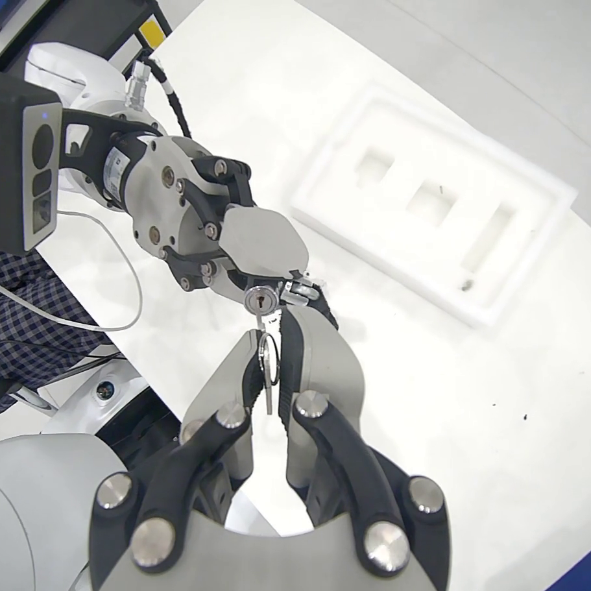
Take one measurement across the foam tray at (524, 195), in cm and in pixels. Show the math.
Actual size ≈ 33.6 cm
Edges: (326, 135), (532, 266)
Size in pixels = √((532 − 326)² + (266 − 135)²) = 244 px
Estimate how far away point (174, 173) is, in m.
0.186
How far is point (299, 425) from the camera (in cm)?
8.4
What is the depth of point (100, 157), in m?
0.205
